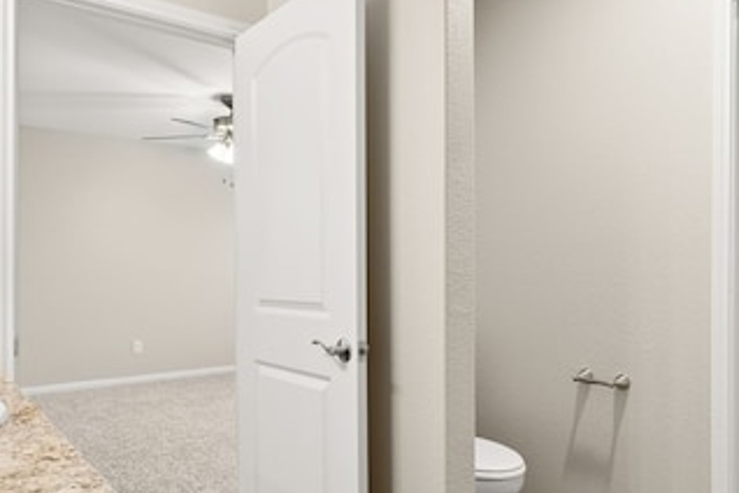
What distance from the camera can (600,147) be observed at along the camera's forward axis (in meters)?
2.27

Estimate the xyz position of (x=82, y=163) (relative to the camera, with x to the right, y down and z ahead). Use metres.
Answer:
(-2.69, -0.75, 5.73)

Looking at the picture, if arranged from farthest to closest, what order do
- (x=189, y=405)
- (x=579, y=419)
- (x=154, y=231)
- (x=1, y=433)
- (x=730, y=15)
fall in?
(x=154, y=231)
(x=189, y=405)
(x=579, y=419)
(x=730, y=15)
(x=1, y=433)

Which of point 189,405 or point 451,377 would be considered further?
point 189,405

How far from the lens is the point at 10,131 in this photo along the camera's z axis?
1.82 metres

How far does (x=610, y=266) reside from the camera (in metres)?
2.23

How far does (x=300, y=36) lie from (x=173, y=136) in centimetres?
429

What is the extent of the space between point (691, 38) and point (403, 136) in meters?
1.09

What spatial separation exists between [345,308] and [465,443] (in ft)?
1.59

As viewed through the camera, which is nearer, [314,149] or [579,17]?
[314,149]

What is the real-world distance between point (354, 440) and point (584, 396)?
3.64ft

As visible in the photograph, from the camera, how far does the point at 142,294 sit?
608cm

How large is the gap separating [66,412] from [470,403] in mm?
4217

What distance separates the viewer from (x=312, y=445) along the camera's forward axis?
1.77 meters

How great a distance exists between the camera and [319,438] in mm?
1738

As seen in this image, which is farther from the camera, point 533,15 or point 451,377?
point 533,15

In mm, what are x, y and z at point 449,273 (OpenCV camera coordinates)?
(211, 75, 1566)

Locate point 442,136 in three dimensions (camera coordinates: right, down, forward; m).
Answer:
(0.19, -0.28, 1.58)

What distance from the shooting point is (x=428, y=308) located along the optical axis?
160 cm

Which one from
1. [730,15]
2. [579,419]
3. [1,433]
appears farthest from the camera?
[579,419]

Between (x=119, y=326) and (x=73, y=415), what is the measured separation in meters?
1.36

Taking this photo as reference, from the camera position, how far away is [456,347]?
1561 millimetres

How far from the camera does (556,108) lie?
2440 millimetres
